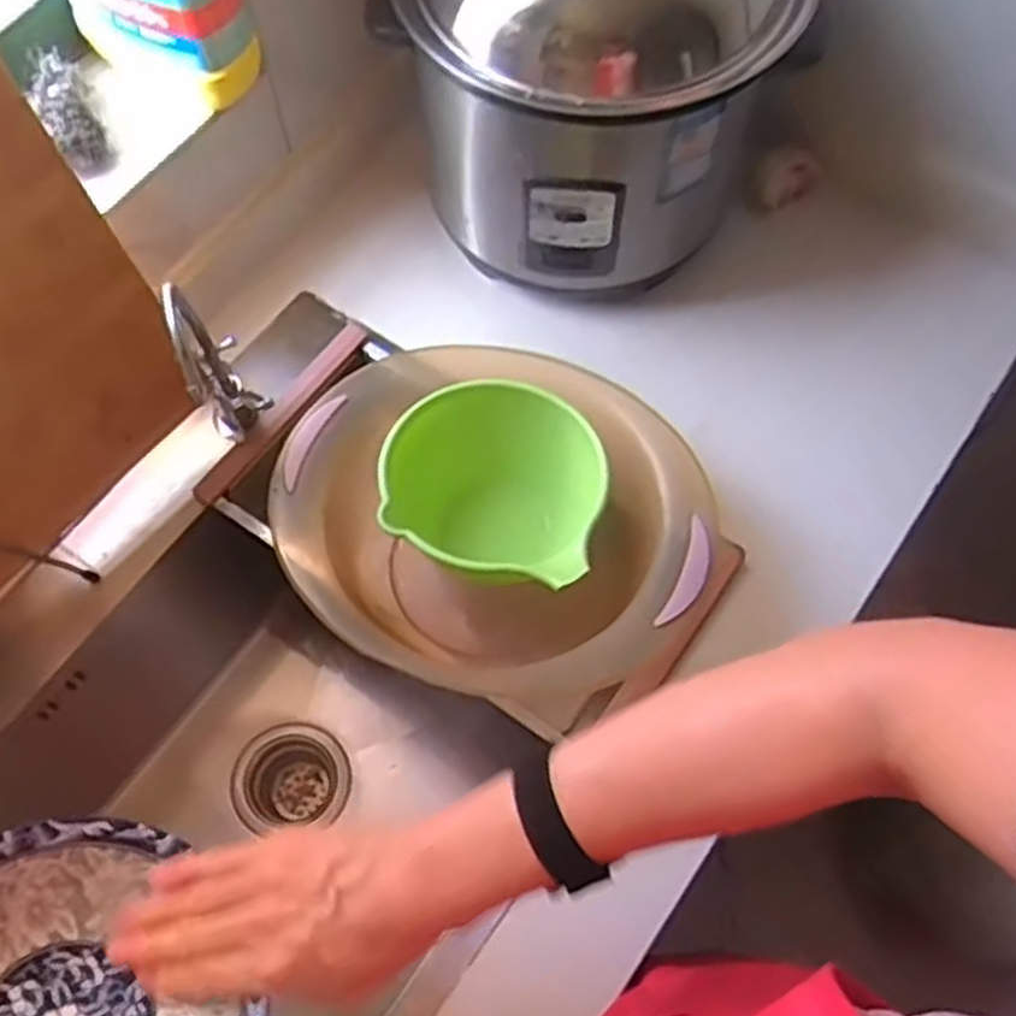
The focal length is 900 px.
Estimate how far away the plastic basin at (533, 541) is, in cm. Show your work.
Opposite edges: (297, 422), (700, 626)
True size ≈ 33.9 cm
Apparent size = √((700 - 297)² + (626 - 422)²) = 452 px
Depth = focal length × true size / apparent size = 900 × 33.9 / 452 = 67.5 cm
